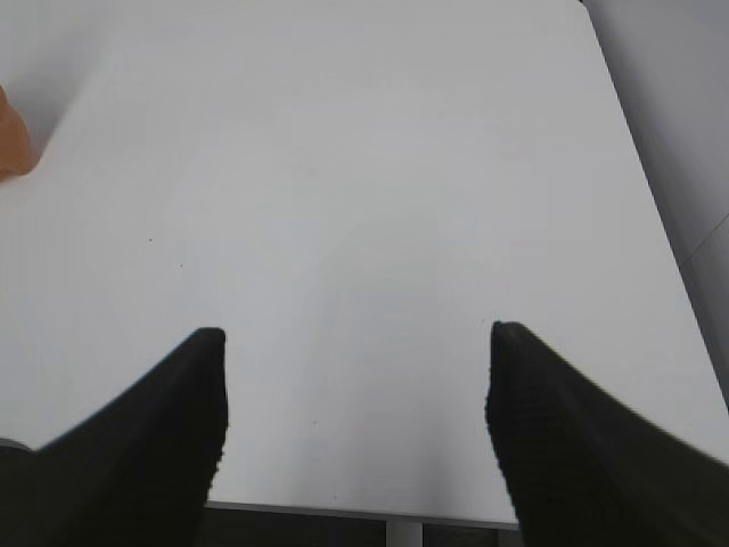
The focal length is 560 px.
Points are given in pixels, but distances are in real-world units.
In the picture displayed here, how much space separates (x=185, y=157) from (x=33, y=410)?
217mm

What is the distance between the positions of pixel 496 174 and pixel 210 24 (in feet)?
1.07

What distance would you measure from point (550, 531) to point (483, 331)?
0.30 metres

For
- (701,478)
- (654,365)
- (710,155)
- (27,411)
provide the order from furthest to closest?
(710,155) → (654,365) → (27,411) → (701,478)

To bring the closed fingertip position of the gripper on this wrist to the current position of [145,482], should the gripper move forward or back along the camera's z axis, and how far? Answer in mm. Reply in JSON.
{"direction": "back", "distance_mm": 45}

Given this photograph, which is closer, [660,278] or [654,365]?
[654,365]

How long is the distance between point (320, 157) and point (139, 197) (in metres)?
0.15

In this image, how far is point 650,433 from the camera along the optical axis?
0.08m

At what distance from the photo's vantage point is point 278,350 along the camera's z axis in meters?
0.36

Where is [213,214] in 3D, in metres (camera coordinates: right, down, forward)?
(-0.116, -0.029, 0.424)

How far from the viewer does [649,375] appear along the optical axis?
1.238 feet

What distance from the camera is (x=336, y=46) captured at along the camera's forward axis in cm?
56.5

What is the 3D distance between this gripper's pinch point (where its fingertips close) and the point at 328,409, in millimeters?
234

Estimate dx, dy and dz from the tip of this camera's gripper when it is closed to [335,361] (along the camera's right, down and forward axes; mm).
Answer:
(-19, 45, 241)

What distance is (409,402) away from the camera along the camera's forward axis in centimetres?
35.0

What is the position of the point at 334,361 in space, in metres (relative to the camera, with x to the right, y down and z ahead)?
(-0.021, 0.071, 0.362)

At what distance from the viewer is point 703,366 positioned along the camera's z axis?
1.263 feet

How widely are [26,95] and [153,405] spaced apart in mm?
499

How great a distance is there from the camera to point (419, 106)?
1.709 feet

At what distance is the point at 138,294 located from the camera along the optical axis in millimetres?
378

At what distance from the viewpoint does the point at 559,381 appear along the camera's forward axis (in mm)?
93

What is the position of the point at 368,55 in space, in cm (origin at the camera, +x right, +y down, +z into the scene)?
(0.1, -19.8, 56.1)

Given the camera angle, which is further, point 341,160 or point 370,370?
point 341,160

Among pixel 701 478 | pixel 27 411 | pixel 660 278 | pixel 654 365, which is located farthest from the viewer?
pixel 660 278

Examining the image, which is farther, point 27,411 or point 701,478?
point 27,411

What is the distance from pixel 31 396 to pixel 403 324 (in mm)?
231

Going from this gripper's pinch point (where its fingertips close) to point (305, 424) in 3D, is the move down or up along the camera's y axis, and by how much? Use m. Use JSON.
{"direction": "down", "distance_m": 0.078}
